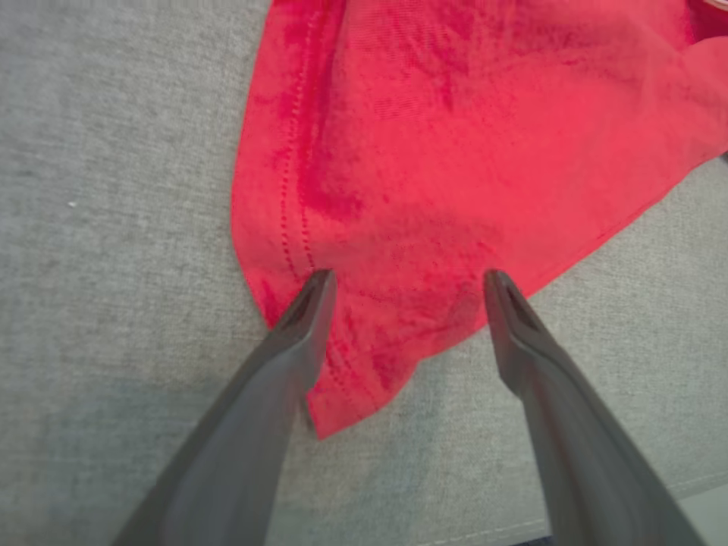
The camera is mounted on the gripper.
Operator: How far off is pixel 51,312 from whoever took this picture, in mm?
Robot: approx. 87 mm
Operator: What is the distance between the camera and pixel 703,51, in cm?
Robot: approx. 18 cm
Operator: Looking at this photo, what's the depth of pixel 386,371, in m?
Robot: approx. 0.11 m
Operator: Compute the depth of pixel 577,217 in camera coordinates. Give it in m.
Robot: approx. 0.13 m
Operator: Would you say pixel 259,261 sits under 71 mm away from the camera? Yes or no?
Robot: no
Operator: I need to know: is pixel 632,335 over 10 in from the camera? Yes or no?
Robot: no
